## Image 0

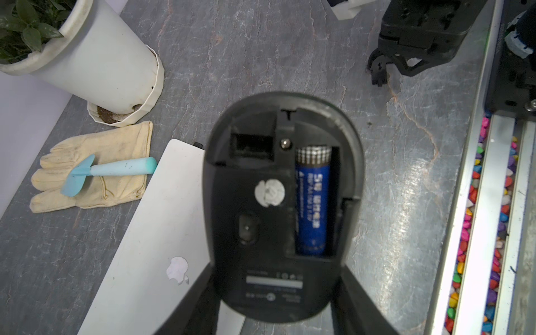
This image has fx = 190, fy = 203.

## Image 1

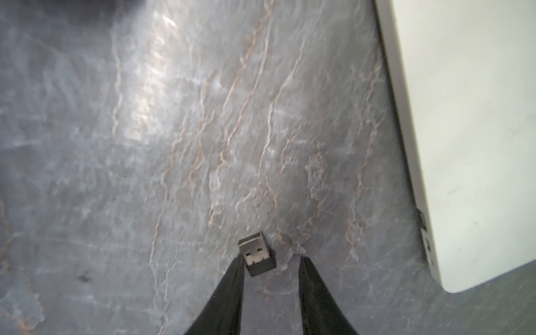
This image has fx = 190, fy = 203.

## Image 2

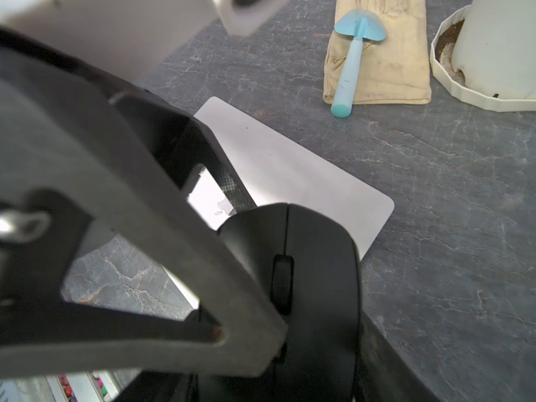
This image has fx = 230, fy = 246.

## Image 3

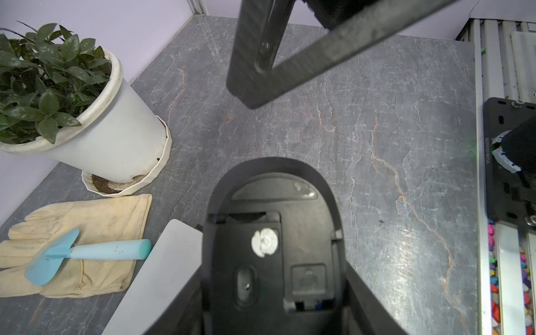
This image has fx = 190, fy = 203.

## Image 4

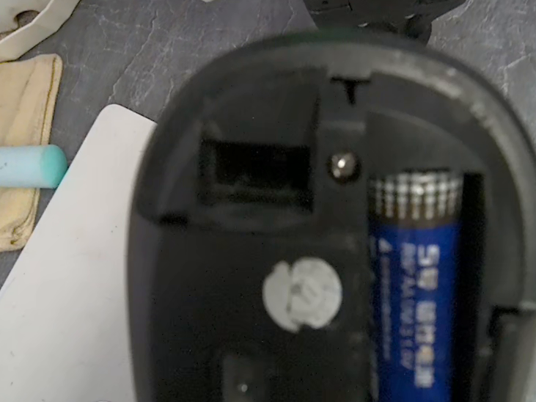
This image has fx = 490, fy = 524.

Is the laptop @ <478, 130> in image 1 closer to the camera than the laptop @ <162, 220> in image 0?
Yes
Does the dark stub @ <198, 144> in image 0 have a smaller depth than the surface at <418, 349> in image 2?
No
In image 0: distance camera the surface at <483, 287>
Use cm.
19.1 centimetres
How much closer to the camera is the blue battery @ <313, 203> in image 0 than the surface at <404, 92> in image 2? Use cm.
20.6 centimetres
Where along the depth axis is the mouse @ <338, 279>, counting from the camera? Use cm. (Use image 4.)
6.3 centimetres
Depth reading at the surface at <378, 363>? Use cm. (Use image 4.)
6.8 centimetres
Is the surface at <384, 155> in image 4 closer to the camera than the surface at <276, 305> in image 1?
Yes
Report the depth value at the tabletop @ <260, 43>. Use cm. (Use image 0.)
32.9 centimetres
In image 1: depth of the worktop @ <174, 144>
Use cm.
7.6 centimetres
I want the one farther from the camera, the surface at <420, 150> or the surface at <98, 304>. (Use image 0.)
The surface at <98, 304>
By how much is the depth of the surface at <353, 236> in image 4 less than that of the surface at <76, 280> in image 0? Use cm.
23.7 centimetres
